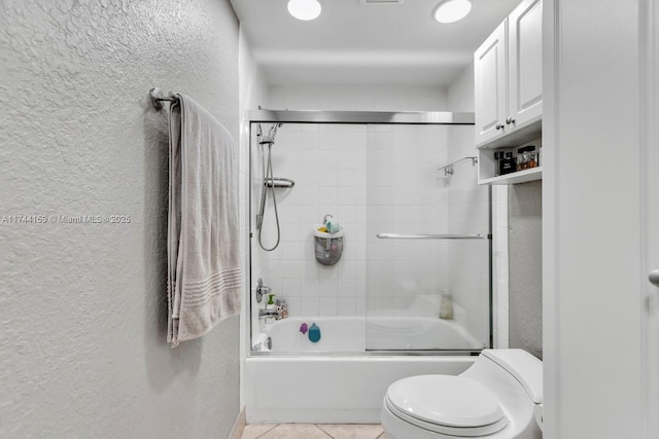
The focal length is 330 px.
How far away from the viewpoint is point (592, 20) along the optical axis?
2.02 ft

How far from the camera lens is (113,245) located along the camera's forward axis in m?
0.76

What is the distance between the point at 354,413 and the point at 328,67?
230 centimetres

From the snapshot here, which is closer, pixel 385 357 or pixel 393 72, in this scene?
pixel 385 357

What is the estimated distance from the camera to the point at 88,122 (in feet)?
2.23

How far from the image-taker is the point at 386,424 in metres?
1.35

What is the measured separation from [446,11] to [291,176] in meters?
1.50

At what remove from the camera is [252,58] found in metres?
2.21

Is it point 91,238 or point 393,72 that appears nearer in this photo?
point 91,238

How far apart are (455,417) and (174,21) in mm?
1676

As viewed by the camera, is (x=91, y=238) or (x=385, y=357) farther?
(x=385, y=357)

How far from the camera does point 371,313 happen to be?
2.06 metres

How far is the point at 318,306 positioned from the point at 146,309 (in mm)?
1908

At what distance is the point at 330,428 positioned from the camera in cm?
185

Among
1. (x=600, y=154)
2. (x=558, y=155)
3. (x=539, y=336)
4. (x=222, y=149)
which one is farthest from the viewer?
(x=539, y=336)

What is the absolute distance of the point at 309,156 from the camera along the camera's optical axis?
269 centimetres

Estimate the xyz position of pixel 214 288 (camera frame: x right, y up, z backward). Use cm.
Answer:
(-38, -23, -110)

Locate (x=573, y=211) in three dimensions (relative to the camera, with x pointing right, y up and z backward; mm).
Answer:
(488, 17, -663)

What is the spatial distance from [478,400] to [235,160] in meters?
1.42

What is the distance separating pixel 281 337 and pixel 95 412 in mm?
1895

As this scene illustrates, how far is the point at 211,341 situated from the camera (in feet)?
4.56

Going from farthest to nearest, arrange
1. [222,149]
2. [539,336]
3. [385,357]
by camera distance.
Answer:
[385,357], [539,336], [222,149]

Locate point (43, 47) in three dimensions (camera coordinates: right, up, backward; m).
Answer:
(-0.49, 0.30, -0.57)
